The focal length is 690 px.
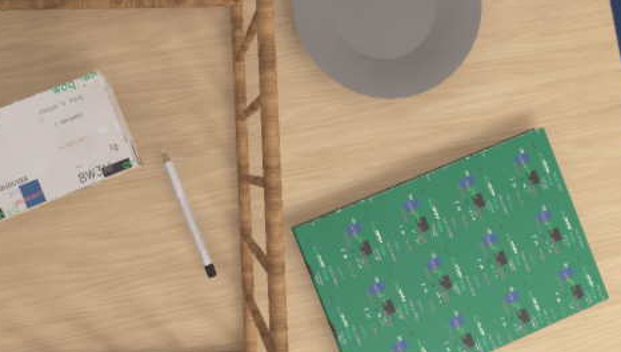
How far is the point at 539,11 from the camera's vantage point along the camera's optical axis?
1.996 ft

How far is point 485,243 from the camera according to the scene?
584 mm

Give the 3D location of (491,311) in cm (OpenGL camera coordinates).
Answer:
(14.8, -11.1, -58.6)

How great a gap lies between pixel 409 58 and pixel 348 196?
12.7 cm

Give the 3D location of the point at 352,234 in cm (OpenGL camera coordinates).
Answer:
(3.4, -4.6, -56.5)

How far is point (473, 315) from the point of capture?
0.584 metres

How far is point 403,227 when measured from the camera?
572 mm

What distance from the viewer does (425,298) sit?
0.576 m

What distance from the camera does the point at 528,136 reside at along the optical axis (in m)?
0.589

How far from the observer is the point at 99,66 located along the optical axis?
0.545 meters

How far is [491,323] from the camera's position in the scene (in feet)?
1.923
